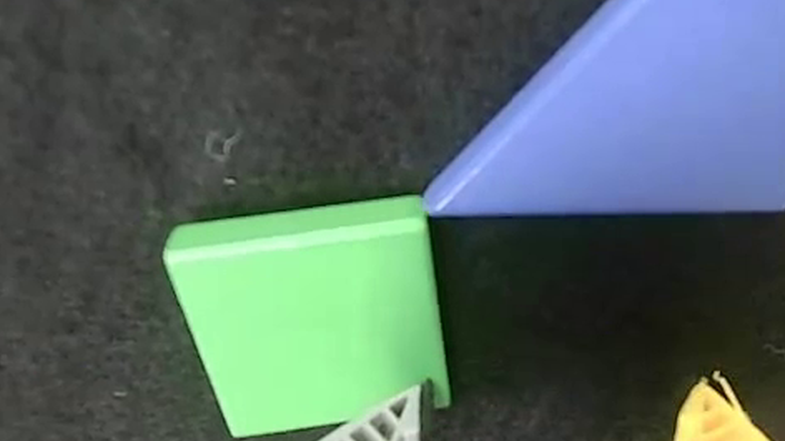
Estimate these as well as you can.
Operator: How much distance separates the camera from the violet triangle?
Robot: 0.091m
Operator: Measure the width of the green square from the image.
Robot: 0.036m
